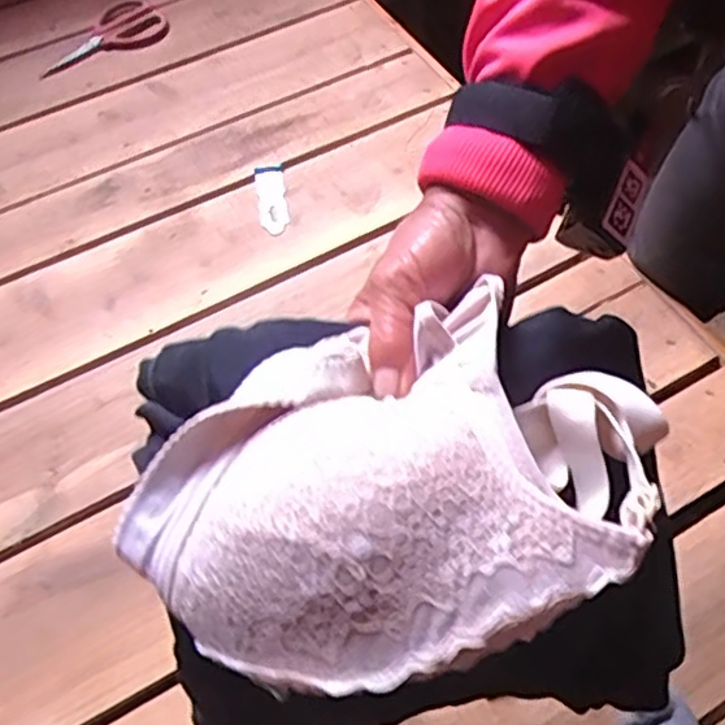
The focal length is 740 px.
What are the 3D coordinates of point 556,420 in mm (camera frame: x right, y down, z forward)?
(78, 23, 297)

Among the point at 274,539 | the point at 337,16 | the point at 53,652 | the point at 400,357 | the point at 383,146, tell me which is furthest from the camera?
the point at 337,16

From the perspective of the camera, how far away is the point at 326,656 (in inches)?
10.36

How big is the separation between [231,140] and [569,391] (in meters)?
0.627

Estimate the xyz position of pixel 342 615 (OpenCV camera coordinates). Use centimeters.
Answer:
(-0.7, 8.6, 25.9)

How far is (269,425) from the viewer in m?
0.302

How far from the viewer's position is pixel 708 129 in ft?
1.813

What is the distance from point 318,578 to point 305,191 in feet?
1.919

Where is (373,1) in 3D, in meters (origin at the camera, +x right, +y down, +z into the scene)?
(0.014, -0.462, 0.921)

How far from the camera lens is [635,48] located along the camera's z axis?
0.327m

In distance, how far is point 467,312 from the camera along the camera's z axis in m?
0.312

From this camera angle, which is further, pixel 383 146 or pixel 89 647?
pixel 383 146

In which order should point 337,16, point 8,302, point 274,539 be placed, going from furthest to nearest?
point 337,16
point 8,302
point 274,539

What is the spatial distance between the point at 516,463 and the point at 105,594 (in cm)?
40.3

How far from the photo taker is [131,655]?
1.792 ft

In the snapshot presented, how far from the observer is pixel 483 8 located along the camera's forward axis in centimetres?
33.5

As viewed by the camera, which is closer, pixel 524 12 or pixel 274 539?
pixel 274 539

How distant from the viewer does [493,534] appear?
26.2 centimetres

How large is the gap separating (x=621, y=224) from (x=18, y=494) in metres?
0.509

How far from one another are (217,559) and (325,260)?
481 mm

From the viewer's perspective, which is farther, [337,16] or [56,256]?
[337,16]

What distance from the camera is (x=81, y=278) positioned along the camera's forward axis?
728 millimetres

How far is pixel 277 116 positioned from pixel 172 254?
21.7cm
